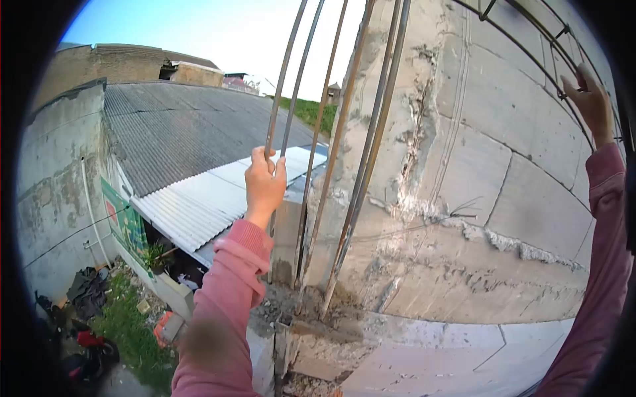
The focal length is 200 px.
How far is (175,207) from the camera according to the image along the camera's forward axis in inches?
81.74

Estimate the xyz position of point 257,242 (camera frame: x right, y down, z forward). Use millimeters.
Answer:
(-111, 62, 303)

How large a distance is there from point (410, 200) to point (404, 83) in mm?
236

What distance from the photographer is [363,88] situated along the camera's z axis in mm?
343

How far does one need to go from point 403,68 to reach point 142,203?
9.603 ft

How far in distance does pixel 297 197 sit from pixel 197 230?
202.9 centimetres

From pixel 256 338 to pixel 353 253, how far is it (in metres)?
0.30

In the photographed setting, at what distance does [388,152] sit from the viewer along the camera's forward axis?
1.193 ft

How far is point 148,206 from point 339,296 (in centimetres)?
261.7

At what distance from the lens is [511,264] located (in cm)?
38.1

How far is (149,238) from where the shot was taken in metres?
2.25

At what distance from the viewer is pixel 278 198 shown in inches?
13.42

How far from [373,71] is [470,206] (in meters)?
0.35

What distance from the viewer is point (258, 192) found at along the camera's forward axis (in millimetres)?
314

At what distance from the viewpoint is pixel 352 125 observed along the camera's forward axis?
37.4 cm

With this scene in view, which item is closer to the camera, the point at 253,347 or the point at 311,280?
the point at 253,347

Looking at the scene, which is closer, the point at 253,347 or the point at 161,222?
the point at 253,347

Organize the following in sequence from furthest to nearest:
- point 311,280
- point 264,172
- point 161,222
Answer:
point 161,222 → point 311,280 → point 264,172

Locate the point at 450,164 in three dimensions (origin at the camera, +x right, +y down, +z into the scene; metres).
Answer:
(0.248, -0.078, 0.356)

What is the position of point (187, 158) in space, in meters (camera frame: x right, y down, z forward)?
(-2.617, -0.834, 3.067)

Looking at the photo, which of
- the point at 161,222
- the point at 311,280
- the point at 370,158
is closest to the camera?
the point at 370,158

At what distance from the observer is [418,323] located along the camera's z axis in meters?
0.47

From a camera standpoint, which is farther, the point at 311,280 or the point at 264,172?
the point at 311,280
